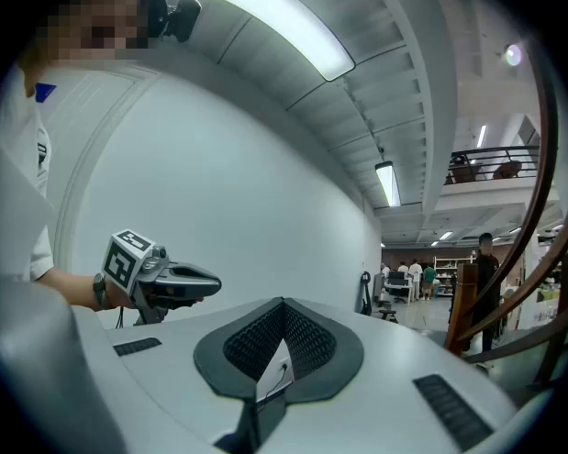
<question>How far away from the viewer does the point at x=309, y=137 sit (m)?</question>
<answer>1.32</answer>
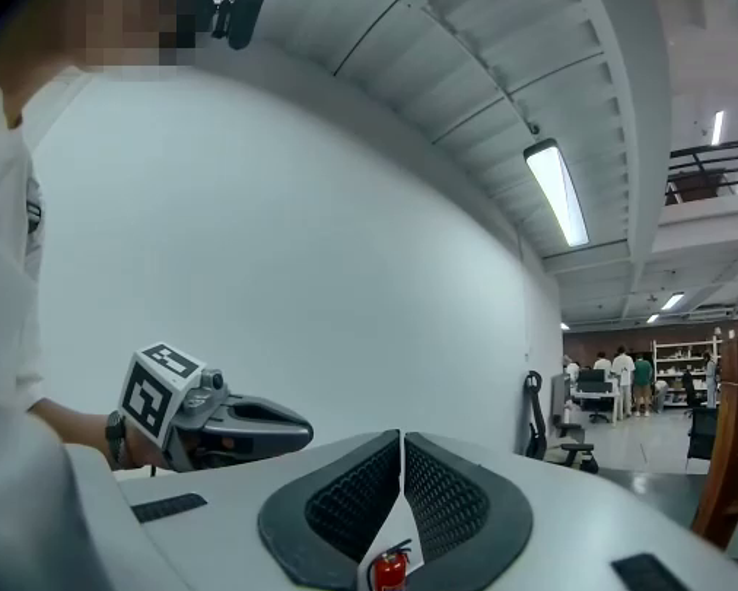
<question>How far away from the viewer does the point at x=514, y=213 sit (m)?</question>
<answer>1.82</answer>
